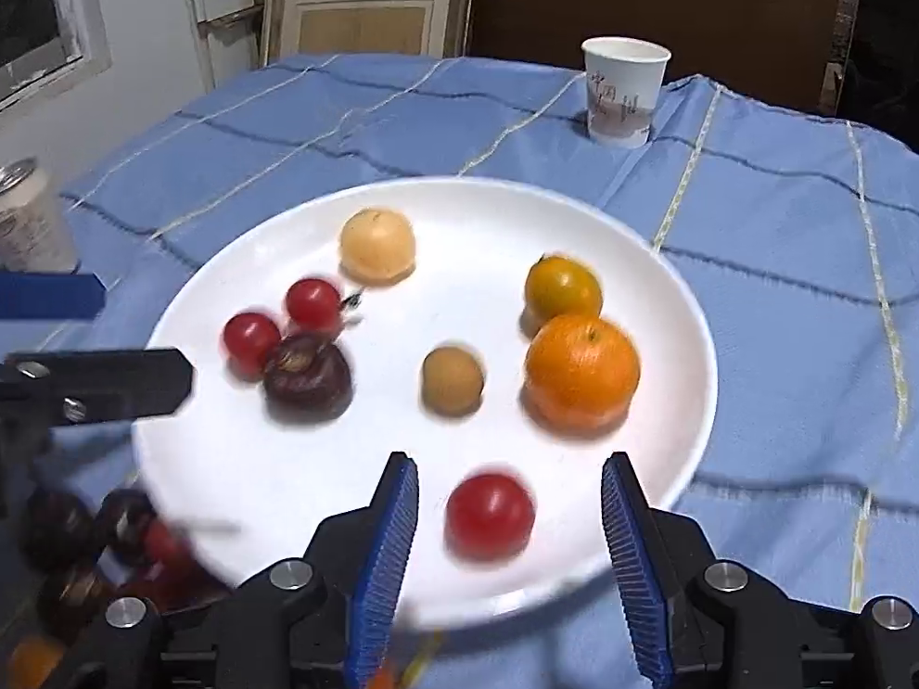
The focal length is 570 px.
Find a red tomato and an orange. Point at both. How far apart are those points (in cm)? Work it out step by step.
Red tomato: pixel (490, 510), depth ≈ 18.2 cm
Orange: pixel (582, 367), depth ≈ 21.8 cm
Difference in the image plane ≈ 5.6 cm
Depth difference = 21.8 - 18.2 = 3.6 cm
Distance = √(difference in the image plane² + depth difference²) = √(5.6² + 3.6²) = 6.7 cm
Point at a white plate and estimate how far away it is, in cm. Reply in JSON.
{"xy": [217, 460], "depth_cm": 21.4}
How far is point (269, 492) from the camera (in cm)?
20.9
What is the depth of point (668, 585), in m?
0.08
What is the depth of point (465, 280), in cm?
30.8
